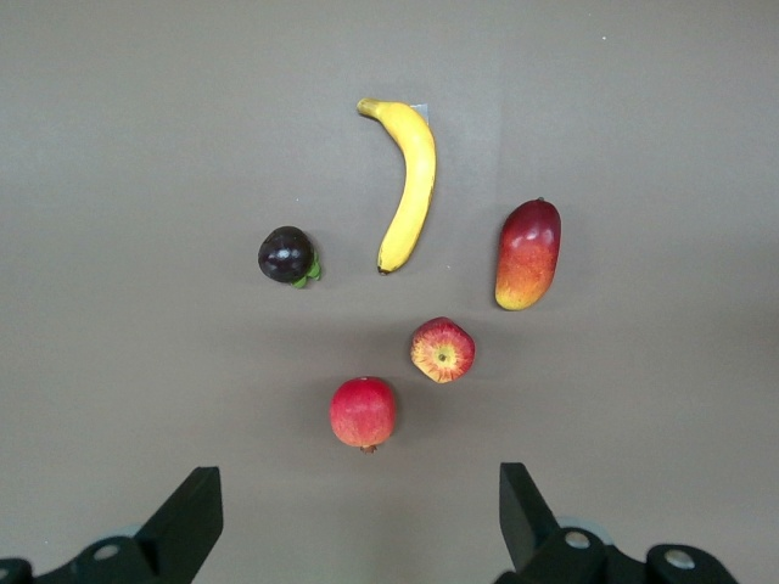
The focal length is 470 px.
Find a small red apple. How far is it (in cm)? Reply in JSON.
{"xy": [442, 347], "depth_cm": 50.4}
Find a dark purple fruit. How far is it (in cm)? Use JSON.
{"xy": [287, 258], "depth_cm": 50.3}
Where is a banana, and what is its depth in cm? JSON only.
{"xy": [404, 124], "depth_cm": 49.2}
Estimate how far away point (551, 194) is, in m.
0.530
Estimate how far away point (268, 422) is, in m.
0.590
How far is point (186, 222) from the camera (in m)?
0.553
